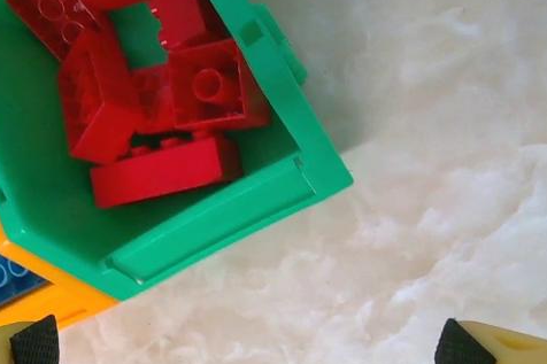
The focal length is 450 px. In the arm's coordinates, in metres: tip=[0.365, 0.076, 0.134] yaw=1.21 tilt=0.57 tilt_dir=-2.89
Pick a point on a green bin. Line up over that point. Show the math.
Green bin: at (209, 232)
Where the gripper would land: (335, 251)
Gap right in the image ≈ -0.046 m
Gap up in the image ≈ 0.011 m
Image right, in the arm's axes = (cos(yaw), sin(yaw)) = (cos(1.21), sin(1.21)) = (0.353, 0.936)
Image up, in the arm's axes = (-sin(yaw), cos(yaw)) = (-0.936, 0.353)
Move = gap right · image right + gap up · image up = -0.046 · (0.353, 0.936) + 0.011 · (-0.936, 0.353) = (-0.027, -0.039) m
New position = tip + move = (0.365, 0.076) + (-0.027, -0.039) = (0.338, 0.037) m
Distance to move = √((-0.027)² + (-0.039)²) = 0.047 m
Lined up before moving (within 0.02 m)? 0.047 ≥ 0.02, so no
